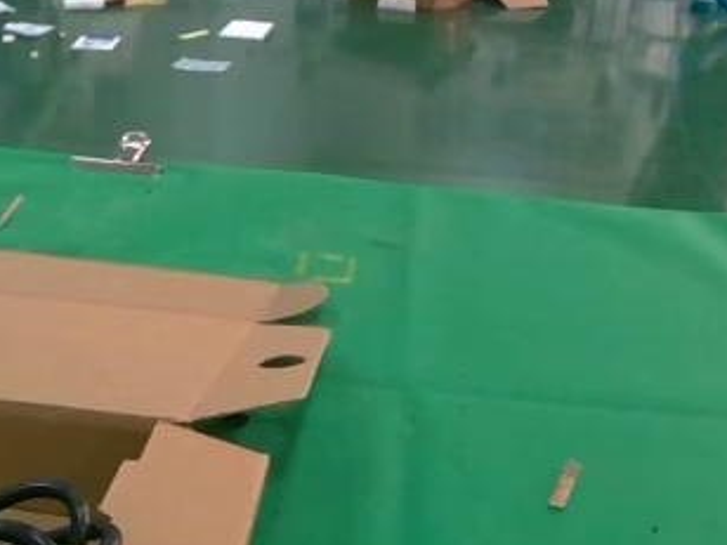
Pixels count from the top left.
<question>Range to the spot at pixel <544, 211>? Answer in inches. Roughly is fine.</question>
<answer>28 inches.</answer>
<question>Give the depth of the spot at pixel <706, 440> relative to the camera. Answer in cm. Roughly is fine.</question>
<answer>50 centimeters.</answer>
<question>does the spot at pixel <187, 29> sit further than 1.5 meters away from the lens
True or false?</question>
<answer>True.</answer>
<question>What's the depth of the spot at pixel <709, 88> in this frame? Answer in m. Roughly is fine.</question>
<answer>3.43 meters.</answer>
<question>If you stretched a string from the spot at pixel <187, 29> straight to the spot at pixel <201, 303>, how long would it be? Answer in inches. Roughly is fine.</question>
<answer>130 inches.</answer>
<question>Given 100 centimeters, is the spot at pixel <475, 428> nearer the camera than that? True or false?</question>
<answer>True.</answer>
